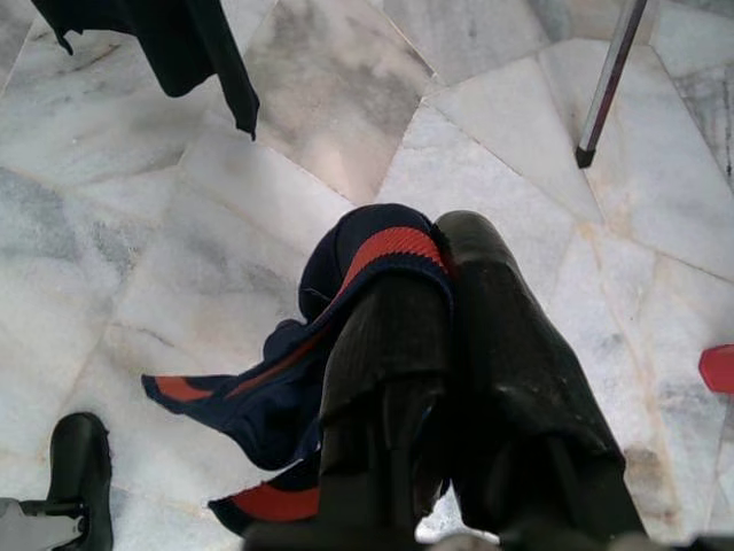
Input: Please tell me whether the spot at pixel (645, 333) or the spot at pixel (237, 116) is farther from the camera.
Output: It's the spot at pixel (645, 333).
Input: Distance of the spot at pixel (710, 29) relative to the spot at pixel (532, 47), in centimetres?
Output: Approximately 36.5 cm.
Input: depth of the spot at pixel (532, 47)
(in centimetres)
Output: The camera is 84.9 cm from the spot at pixel (532, 47).
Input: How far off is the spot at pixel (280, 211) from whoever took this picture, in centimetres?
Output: Maybe 72.4 cm.
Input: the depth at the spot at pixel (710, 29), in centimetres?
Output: About 89.6 cm.
